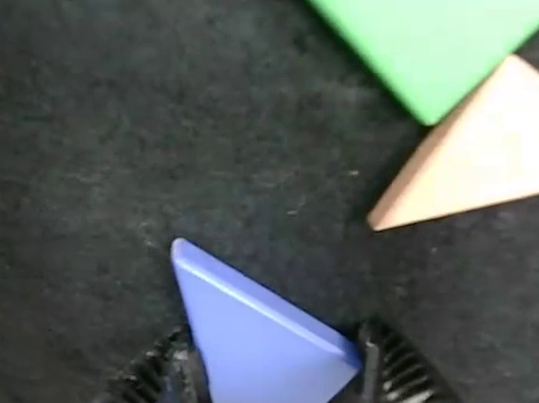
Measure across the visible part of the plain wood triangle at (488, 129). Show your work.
True size ≈ 2.3 cm
Endpoints: (479, 86), (505, 202)
Apparent size = sqrt((505 - 479)^2 + (202 - 86)^2) = 119 px
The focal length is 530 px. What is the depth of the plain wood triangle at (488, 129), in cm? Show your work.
Depth = focal length * true size / apparent size = 530 * 2.3 / 119 = 10.2 cm
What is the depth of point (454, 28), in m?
0.091
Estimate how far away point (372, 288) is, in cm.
12.1
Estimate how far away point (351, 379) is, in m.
0.138
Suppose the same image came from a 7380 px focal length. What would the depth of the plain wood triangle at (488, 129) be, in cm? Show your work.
Depth = focal length * true size / apparent size = 7380 * 2.3 / 119 = 142.6 cm
